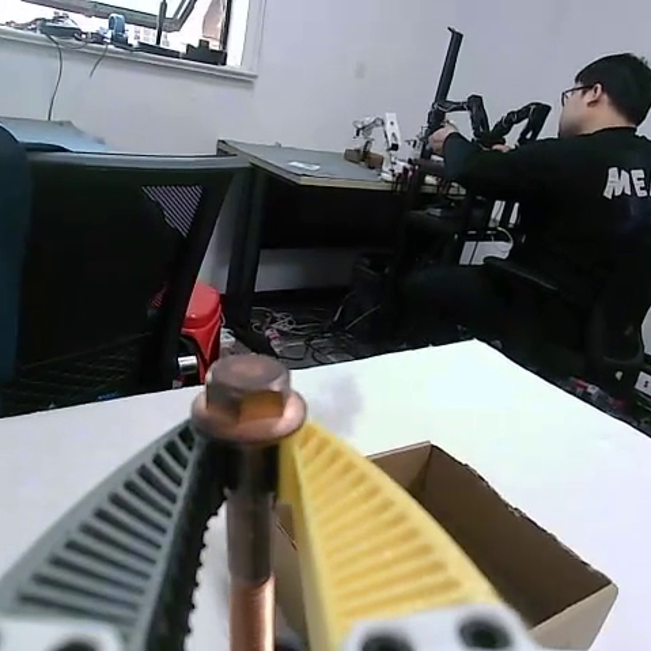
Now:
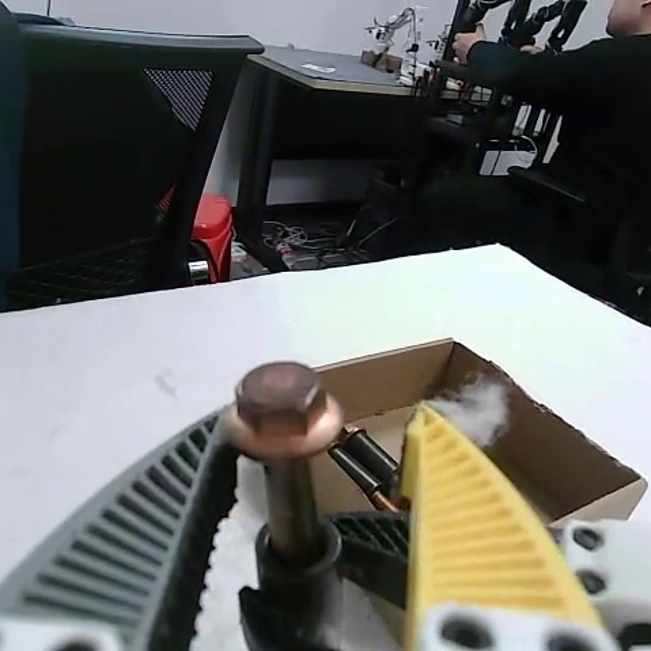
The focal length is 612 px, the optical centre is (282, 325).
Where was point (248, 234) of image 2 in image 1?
[236, 320]
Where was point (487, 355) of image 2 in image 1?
[462, 458]
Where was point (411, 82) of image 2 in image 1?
[391, 178]
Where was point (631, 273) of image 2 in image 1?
[609, 359]
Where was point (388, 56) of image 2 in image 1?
[369, 154]
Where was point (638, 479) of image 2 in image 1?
[608, 584]
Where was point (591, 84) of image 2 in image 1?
[559, 183]
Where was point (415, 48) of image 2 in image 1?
[394, 147]
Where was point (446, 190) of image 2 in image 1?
[428, 279]
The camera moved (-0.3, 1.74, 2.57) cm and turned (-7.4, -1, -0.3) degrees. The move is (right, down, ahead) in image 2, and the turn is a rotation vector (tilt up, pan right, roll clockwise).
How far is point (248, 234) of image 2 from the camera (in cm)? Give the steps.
Match in image 1: (236, 320)
Lens distortion: small
Without the rotation = (236, 320) rotated by (7.4, 1, 0.3) degrees = (247, 240)
Shift in y = 240 - 234 = 6 px, too small to triangulate
Depth ≈ 243.4 cm
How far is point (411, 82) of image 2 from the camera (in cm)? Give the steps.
Match in image 1: (391, 178)
Lens distortion: small
Without the rotation = (391, 178) rotated by (7.4, 1, 0.3) degrees = (408, 91)
Shift in y = 91 - 82 = 9 px, too small to triangulate
Depth ≈ 218.1 cm
